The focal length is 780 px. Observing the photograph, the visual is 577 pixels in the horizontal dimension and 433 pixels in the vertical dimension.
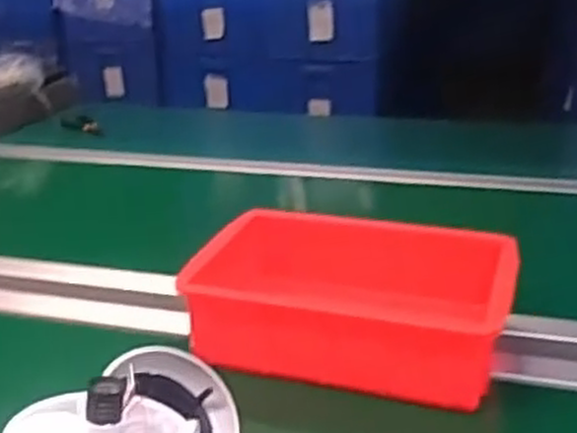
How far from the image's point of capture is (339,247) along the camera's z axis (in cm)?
84.7

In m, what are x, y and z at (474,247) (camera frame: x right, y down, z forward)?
(0.191, 0.031, 0.811)

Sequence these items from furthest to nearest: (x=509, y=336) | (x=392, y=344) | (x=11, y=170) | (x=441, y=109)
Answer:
(x=441, y=109), (x=11, y=170), (x=509, y=336), (x=392, y=344)

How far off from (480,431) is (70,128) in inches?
44.23

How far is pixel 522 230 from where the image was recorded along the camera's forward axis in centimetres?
190.5

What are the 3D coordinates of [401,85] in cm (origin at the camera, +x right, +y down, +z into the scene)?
(37.3, -43.3, 260.2)

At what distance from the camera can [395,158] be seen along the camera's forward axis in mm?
2565

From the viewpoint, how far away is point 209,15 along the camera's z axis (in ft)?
8.918

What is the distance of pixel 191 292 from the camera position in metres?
0.720

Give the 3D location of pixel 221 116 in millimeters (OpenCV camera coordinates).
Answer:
(-202, -299, 2339)

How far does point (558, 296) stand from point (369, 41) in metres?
1.116

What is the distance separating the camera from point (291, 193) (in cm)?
280.2

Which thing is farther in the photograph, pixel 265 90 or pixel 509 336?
pixel 265 90

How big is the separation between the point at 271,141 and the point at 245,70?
1.549ft

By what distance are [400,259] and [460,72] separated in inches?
74.45

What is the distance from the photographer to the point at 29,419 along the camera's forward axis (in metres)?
0.475

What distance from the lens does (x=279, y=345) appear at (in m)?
0.699

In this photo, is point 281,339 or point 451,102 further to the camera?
point 451,102

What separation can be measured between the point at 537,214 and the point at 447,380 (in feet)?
4.238

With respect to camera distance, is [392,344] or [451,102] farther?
[451,102]

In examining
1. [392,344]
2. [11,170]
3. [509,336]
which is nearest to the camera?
[392,344]

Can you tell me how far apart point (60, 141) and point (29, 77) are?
0.488 ft

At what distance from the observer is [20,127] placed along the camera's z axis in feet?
4.996
